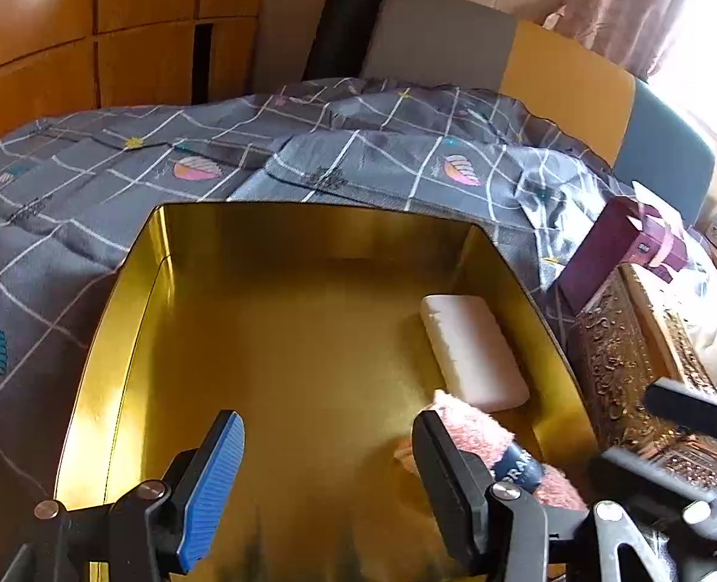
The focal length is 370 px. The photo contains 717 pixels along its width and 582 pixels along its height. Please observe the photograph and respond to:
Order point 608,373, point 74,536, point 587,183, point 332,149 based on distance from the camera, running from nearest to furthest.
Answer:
1. point 74,536
2. point 608,373
3. point 332,149
4. point 587,183

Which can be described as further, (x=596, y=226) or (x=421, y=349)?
(x=596, y=226)

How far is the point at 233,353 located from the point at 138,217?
20.4 centimetres

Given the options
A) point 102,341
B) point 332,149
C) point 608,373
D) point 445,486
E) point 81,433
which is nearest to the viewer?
point 445,486

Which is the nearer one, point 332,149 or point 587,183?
point 332,149

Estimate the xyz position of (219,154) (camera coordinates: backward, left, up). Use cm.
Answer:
(-42.3, 17.0, 17.4)

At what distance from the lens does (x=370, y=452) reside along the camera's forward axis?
8.00 inches

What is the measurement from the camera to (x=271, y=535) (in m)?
0.158

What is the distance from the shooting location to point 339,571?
150 mm

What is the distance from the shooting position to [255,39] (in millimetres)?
1134

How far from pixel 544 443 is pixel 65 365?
33.2 centimetres

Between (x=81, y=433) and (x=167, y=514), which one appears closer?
(x=167, y=514)

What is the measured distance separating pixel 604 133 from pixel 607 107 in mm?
79

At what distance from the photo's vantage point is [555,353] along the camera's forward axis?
0.224 metres

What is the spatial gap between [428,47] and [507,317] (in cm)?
91.3

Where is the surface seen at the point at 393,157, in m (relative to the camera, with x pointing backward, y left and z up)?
(-0.492, -0.050, 0.185)

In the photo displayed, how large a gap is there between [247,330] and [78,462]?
147mm

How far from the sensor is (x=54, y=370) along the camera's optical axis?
0.187m

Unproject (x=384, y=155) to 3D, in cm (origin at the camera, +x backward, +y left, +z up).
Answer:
(-48.8, -3.7, 18.5)

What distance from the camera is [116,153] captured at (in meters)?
0.420

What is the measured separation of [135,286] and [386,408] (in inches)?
7.37

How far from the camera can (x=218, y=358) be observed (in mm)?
230

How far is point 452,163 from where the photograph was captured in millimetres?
527
